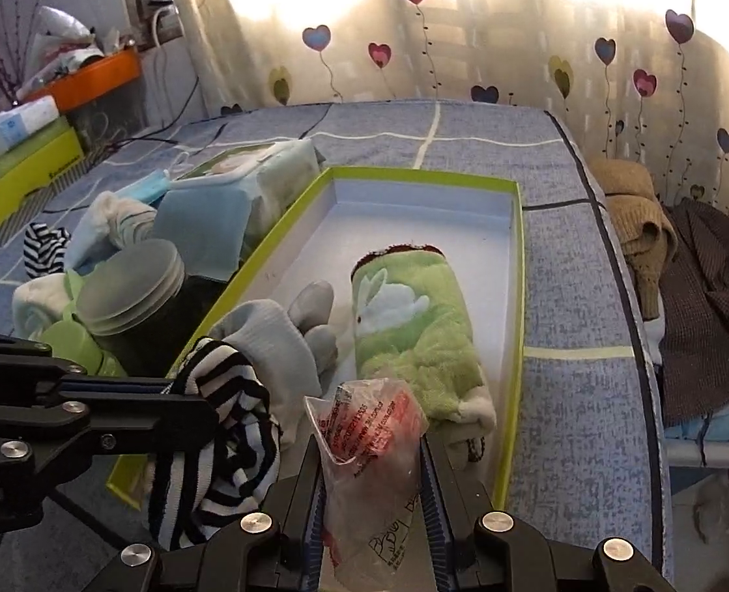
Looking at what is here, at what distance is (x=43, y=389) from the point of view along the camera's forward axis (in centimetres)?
9.5

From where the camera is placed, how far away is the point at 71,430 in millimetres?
78

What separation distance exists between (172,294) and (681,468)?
703mm

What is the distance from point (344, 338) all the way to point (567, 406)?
122 mm

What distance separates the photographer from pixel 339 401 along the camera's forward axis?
110 millimetres

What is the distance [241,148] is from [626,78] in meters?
0.616

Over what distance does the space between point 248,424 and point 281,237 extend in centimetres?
15.3

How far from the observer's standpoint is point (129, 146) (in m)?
0.658

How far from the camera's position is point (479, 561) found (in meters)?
0.064

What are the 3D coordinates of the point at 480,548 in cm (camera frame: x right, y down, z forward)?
(2.3, 5.0, 6.6)

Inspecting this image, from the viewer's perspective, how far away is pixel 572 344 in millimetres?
197

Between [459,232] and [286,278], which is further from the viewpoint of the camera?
[459,232]

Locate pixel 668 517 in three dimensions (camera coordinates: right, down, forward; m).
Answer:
(0.134, 0.092, 0.117)

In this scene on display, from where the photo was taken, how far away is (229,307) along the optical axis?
0.705 ft

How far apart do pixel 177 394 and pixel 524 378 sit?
0.524 ft

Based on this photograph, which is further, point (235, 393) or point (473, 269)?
point (473, 269)

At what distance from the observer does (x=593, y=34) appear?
1.453 ft

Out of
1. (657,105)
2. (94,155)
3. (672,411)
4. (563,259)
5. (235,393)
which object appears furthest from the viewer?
(94,155)

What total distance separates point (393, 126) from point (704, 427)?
0.644 meters

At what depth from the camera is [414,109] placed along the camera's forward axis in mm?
542

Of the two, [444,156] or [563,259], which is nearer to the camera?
[563,259]

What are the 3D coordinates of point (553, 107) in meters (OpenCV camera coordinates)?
(0.320, -0.335, 0.584)

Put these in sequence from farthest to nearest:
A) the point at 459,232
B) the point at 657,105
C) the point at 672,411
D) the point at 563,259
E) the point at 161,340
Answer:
the point at 657,105 > the point at 672,411 > the point at 459,232 > the point at 563,259 > the point at 161,340
